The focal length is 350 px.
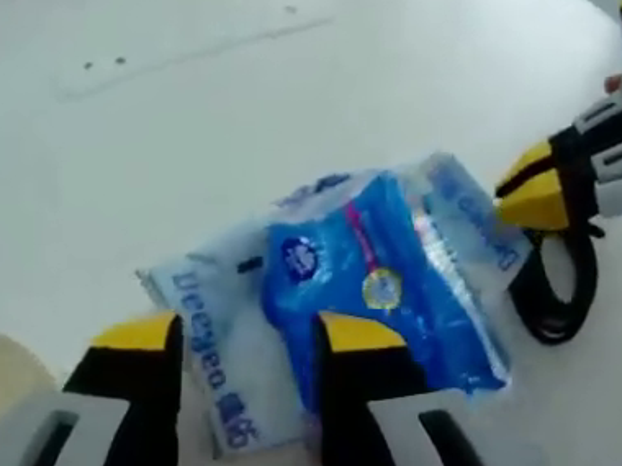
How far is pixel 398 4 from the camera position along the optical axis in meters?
0.39

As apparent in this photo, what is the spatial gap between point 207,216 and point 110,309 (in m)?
0.08

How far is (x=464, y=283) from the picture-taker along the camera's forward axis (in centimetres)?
19.6

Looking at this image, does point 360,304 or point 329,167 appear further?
point 329,167

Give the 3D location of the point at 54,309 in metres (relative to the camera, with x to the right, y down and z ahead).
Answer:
(-0.143, 0.052, 0.158)

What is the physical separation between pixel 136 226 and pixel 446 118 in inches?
10.38

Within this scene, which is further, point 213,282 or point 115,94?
point 115,94

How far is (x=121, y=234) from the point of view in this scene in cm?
18.9

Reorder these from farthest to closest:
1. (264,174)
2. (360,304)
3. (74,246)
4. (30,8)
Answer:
(30,8) → (264,174) → (74,246) → (360,304)

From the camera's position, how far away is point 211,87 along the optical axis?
258 mm

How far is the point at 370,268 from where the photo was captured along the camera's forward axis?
15.7cm

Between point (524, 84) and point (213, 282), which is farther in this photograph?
point (524, 84)

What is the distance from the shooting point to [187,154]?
22.3cm

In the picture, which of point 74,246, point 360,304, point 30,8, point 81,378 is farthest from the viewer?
point 30,8

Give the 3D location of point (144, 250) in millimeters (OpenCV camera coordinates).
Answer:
(-96, 13, 187)

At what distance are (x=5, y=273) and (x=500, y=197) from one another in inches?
12.54

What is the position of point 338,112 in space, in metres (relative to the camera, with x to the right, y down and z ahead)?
(0.023, -0.094, 0.264)

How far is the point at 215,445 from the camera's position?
145 millimetres

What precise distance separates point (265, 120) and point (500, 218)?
178mm

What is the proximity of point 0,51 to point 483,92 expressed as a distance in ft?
1.87

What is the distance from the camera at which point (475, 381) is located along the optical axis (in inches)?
5.87

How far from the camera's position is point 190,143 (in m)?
0.23

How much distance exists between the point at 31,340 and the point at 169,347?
5.27 inches
